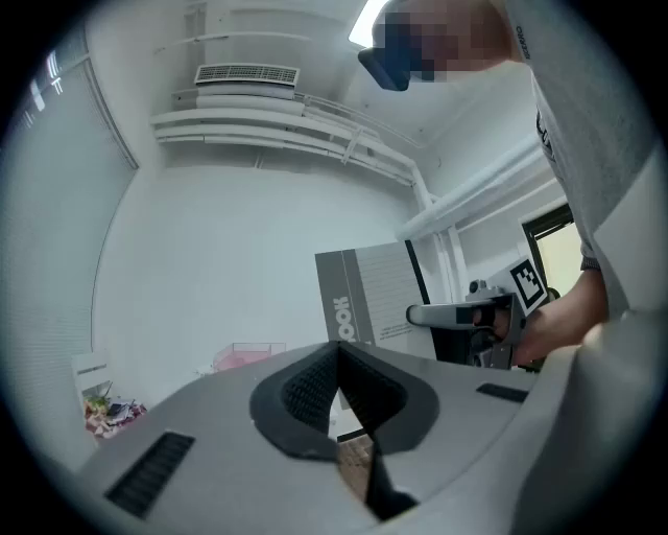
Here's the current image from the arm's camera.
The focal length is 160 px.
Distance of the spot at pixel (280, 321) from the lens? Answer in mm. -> It's roughly 1061 millimeters from the lens.
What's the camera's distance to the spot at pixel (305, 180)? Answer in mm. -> The depth is 1571 millimeters.
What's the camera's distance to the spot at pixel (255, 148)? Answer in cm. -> The spot at pixel (255, 148) sits about 132.0 centimeters away.
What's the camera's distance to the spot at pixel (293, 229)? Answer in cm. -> Its depth is about 134.3 centimeters.
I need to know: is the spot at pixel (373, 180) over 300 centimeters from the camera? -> no
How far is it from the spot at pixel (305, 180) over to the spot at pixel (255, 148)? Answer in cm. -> I get 63.4 centimeters.
